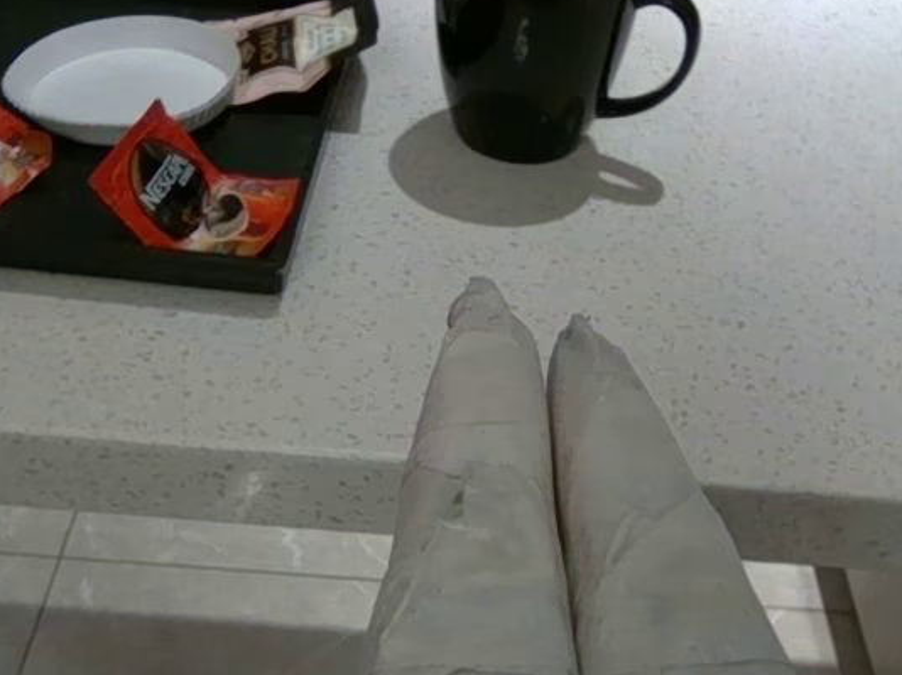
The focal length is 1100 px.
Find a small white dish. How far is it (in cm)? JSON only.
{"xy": [86, 76], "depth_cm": 45.4}
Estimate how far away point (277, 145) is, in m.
0.446
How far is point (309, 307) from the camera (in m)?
0.382
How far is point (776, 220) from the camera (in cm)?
45.0
